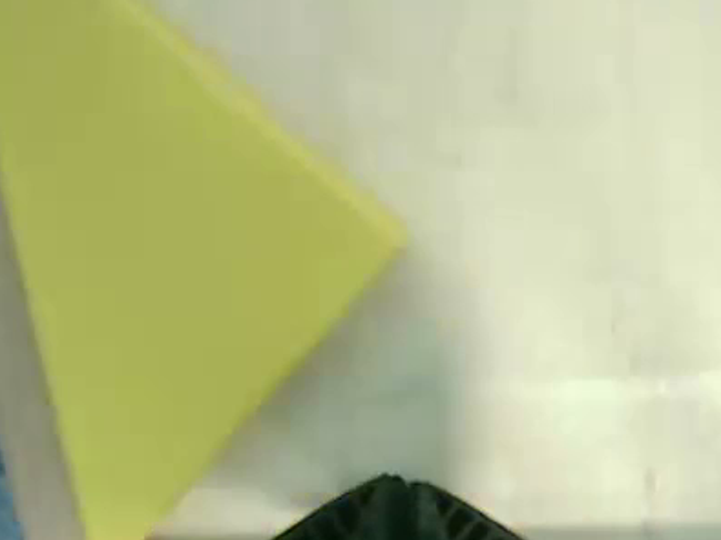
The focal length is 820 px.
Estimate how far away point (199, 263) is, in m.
0.104
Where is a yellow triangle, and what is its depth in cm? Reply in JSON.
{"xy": [194, 250], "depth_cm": 10.4}
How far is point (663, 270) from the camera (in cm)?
10.9
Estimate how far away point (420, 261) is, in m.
0.110
